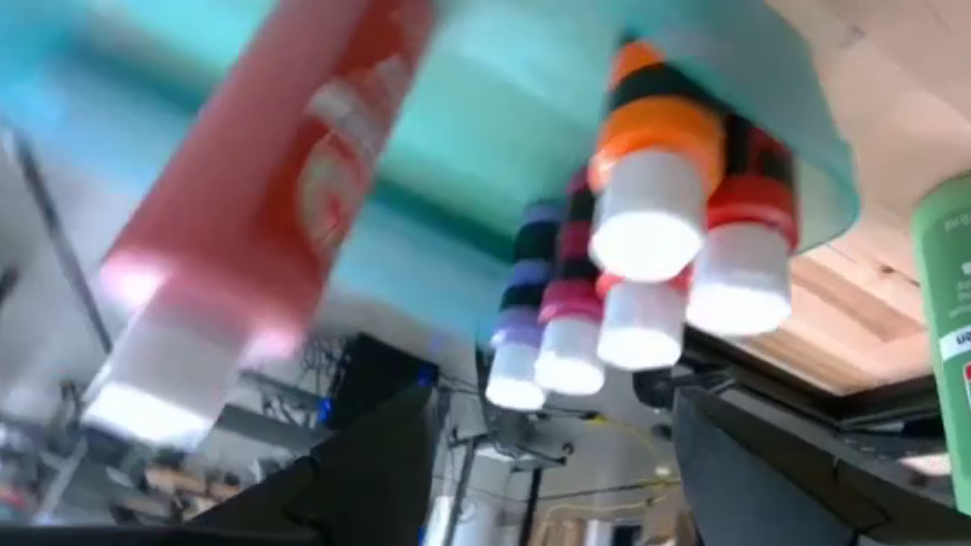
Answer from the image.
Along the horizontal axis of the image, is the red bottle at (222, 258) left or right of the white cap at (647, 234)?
left
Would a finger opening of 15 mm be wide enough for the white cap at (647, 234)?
nope
